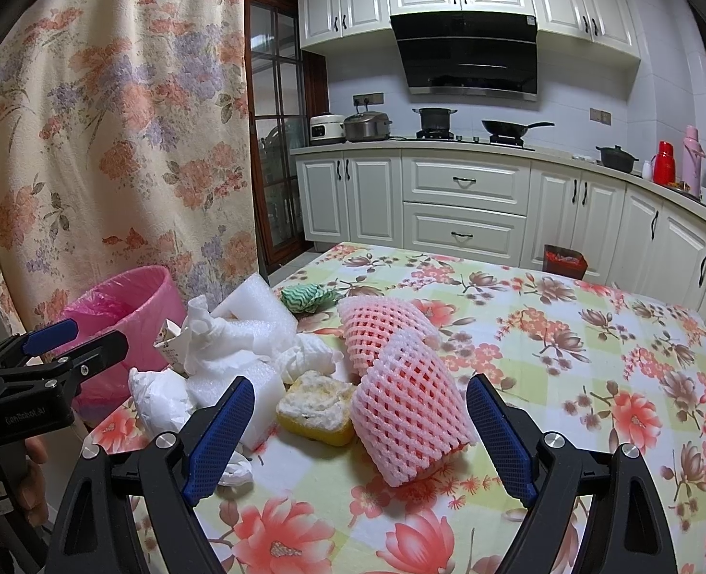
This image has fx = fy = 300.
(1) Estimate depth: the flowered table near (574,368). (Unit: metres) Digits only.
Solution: 0.249
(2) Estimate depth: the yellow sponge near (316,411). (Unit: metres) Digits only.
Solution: 0.213
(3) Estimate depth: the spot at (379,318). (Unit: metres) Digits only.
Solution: 0.277
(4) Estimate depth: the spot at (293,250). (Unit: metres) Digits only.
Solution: 2.228
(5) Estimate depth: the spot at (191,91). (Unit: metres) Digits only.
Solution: 0.470
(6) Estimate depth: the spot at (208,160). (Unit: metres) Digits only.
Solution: 0.571
